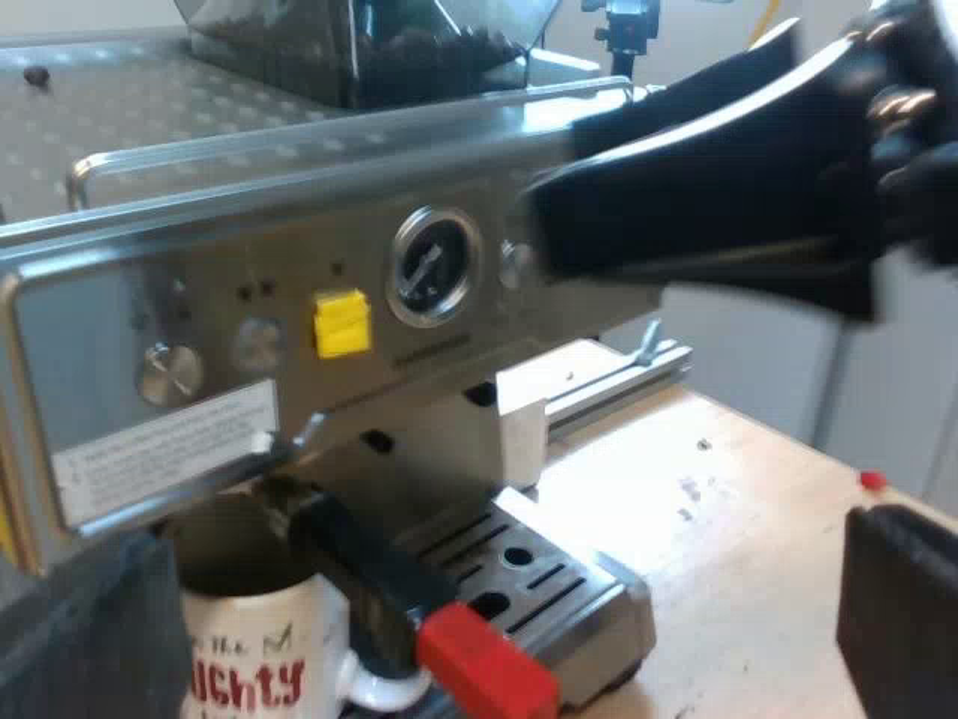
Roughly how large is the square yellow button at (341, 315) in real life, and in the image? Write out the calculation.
Real size ≈ 2.2 cm
Endpoints: (340, 291), (343, 356)
Apparent size = √((343 − 340)² + (356 − 291)²) = 65 px
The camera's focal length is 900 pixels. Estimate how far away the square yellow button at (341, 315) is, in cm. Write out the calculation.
Depth = focal length × real size / apparent size = 900 × 2.2 / 65 = 30.5 cm
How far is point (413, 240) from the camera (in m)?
0.317
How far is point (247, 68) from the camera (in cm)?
38.8
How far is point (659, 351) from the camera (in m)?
0.854
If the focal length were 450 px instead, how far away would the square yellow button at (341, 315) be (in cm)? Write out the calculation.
Depth = focal length × real size / apparent size = 450 × 2.2 / 65 = 15.2 cm
